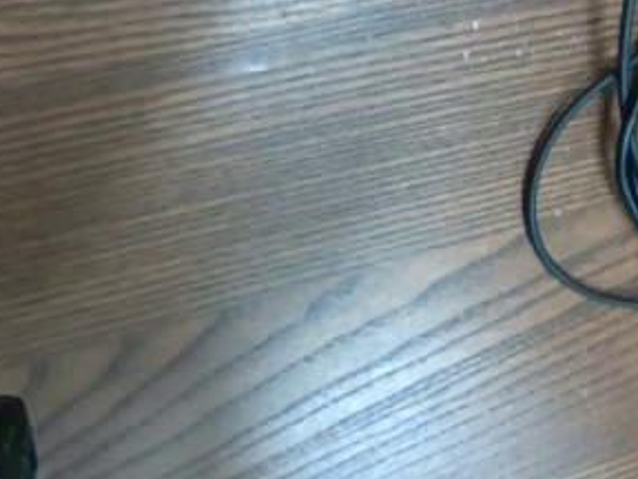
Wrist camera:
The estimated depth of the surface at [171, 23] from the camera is 23 cm.
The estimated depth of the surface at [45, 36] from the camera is 23 cm.
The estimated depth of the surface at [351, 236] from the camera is 26 cm.
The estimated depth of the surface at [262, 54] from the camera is 24 cm.
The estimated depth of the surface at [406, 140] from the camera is 25 cm.
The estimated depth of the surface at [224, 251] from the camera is 26 cm.
